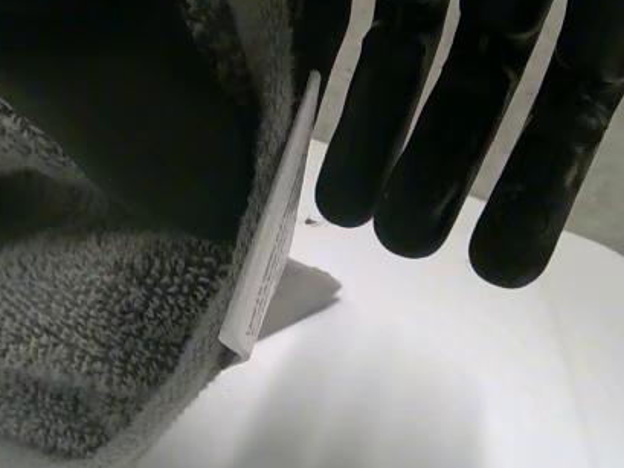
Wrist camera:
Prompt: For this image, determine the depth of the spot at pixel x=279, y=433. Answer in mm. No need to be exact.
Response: 229 mm

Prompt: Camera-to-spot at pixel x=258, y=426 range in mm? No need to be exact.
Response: 229 mm

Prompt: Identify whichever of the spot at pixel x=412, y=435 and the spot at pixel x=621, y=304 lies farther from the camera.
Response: the spot at pixel x=621, y=304

